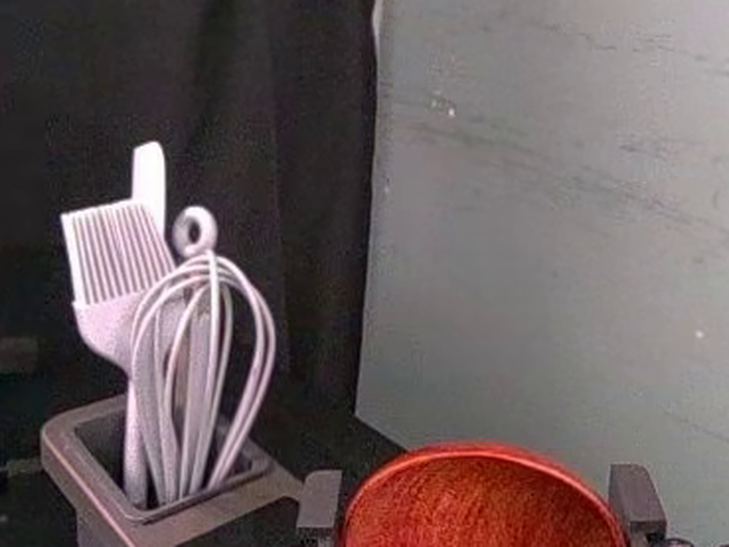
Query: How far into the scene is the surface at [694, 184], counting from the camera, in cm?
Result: about 66.4 cm
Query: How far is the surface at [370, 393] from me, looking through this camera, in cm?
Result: about 105.4 cm
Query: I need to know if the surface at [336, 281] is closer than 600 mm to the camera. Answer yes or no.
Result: no
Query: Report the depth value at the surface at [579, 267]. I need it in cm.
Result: about 76.9 cm
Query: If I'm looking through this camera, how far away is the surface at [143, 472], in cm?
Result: about 29.2 cm
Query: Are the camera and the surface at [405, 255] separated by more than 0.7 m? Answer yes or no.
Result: yes
